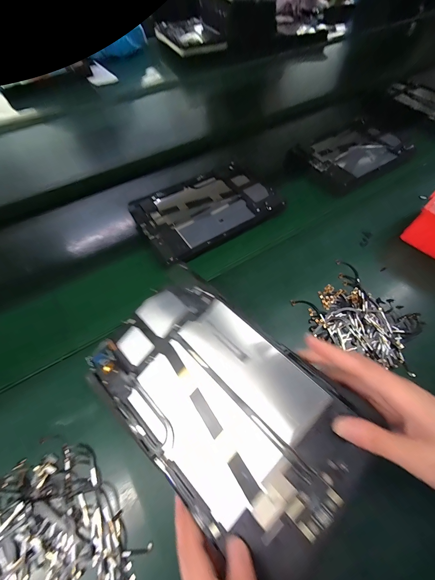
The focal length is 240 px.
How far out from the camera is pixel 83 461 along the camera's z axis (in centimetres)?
25.5

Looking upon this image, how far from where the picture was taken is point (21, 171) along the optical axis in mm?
698

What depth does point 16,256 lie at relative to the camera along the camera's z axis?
71.3 cm

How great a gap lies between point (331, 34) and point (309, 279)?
99.0 cm

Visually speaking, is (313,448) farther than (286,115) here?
No

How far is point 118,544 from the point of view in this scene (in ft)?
0.732

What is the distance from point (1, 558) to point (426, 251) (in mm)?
629

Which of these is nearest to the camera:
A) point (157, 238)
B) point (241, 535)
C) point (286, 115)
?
point (241, 535)

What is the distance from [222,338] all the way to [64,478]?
216 millimetres

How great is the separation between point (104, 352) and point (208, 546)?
18.5cm

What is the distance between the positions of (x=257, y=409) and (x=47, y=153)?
932 millimetres

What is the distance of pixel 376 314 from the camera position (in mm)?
339

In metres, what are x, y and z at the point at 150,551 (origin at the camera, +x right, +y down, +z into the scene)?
(-0.060, 0.238, 0.221)

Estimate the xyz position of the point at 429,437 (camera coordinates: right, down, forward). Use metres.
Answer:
(0.140, 0.098, 0.160)

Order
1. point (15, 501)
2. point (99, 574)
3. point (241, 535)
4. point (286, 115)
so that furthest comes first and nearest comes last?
point (286, 115) > point (15, 501) > point (99, 574) > point (241, 535)

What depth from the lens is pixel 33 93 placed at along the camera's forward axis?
0.696 metres

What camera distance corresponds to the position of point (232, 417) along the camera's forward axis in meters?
0.214

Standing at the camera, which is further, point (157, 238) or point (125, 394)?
point (157, 238)

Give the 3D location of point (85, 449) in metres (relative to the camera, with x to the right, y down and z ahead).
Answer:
(-0.141, 0.170, 0.260)

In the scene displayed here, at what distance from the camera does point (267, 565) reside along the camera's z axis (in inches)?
6.96

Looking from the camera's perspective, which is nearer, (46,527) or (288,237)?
(46,527)

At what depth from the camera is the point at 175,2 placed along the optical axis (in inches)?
38.00

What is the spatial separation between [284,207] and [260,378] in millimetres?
316
